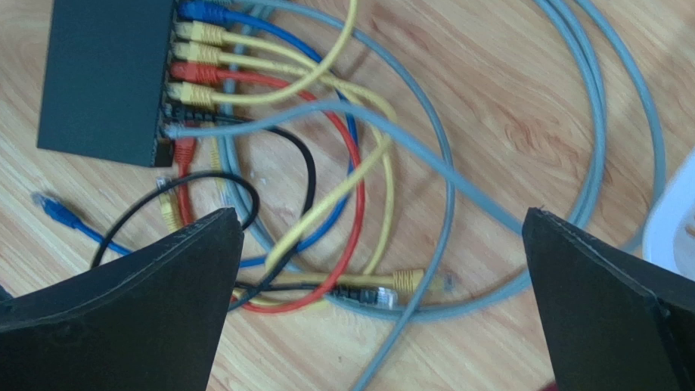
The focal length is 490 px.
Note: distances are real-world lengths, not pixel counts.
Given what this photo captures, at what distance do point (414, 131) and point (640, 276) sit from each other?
26.9 centimetres

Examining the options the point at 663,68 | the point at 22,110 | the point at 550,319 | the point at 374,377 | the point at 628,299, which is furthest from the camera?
the point at 22,110

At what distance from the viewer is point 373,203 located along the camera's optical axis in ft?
1.180

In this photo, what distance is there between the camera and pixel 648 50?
31.5 centimetres

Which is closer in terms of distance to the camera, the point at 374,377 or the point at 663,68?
the point at 663,68

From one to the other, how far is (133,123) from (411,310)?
0.238 meters

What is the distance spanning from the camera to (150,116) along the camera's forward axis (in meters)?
0.353

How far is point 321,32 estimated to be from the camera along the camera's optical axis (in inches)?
14.00

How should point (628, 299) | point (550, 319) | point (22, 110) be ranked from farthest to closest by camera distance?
point (22, 110) > point (550, 319) > point (628, 299)

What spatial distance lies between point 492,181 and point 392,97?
0.309 ft

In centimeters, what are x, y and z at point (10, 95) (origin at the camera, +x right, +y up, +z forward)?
(-27.1, 8.1, 40.6)

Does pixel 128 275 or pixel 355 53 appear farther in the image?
pixel 355 53

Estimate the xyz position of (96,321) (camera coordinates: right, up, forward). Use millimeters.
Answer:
(-39, -20, 80)

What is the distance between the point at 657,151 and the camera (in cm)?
31.5

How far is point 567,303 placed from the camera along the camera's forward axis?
0.112 m

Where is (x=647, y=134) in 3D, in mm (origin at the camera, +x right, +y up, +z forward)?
(208, 42, 320)

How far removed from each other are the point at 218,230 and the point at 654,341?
102 millimetres

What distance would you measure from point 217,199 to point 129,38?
13.2 cm

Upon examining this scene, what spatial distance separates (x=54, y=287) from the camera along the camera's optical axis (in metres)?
0.093

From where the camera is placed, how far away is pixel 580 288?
103 mm

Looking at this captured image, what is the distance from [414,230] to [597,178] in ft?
0.434

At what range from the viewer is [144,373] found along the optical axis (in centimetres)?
9.6
